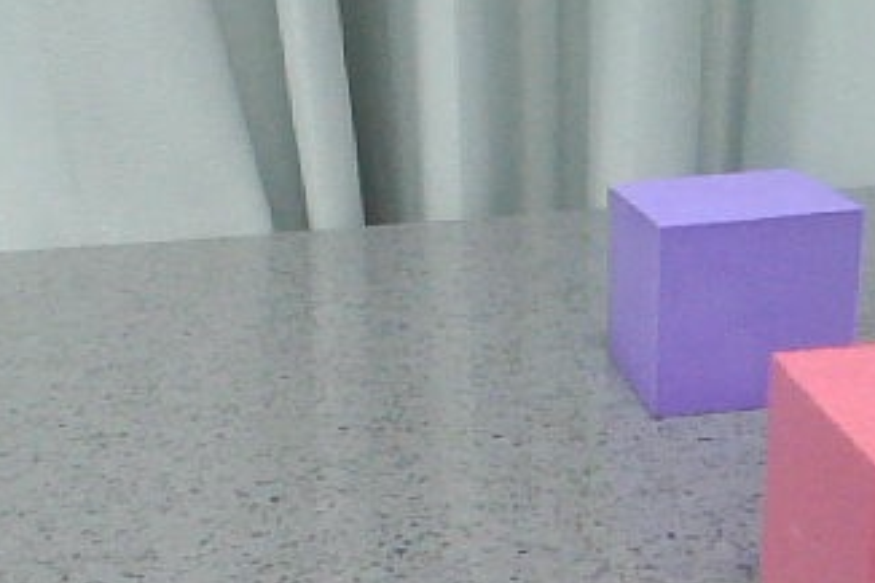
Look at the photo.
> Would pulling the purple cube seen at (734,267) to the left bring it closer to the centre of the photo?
yes
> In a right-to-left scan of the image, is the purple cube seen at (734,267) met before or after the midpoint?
before
